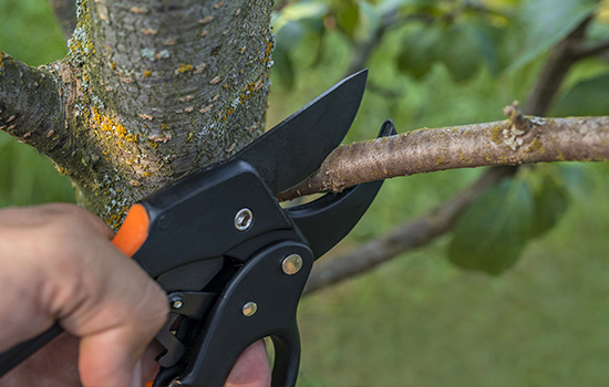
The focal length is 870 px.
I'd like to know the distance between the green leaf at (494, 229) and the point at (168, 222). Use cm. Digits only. 25.2
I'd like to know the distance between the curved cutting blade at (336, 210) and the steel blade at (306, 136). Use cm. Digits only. 3.3
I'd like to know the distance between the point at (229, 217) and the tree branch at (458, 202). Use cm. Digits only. 26.5
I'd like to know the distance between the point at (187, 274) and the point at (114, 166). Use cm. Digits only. 4.4
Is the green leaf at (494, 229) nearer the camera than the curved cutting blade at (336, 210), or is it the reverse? curved cutting blade
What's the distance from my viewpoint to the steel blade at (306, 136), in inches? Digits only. 11.4
